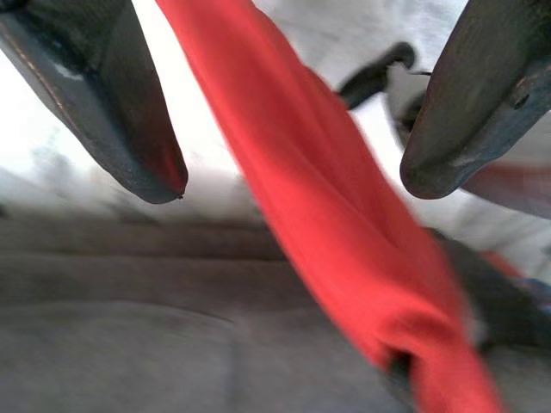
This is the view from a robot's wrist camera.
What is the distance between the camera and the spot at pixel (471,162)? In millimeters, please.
74 mm.
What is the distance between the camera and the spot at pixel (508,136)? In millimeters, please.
66 mm.
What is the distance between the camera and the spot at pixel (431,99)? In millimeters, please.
82 mm.
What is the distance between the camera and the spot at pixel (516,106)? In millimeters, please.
61 mm.
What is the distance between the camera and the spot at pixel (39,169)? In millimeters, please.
765 mm.
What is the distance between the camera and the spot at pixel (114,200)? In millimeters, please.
841 mm.
